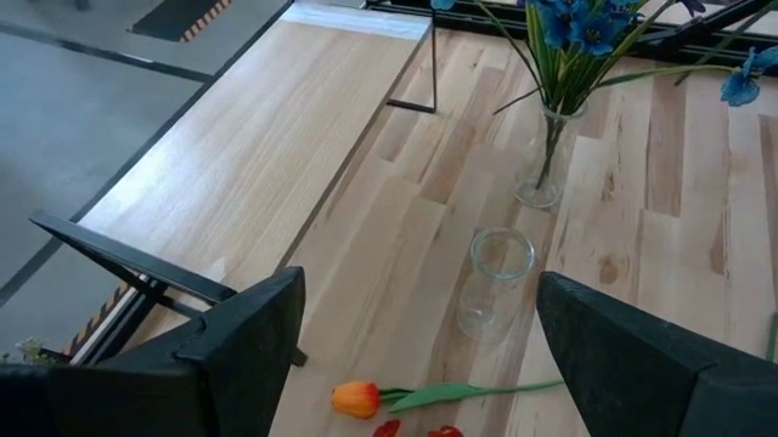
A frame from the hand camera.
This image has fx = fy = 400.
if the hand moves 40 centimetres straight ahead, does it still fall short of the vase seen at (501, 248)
No.
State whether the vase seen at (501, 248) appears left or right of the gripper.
Right.
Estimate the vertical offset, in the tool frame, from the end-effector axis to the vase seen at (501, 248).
Down: 7.3 centimetres.
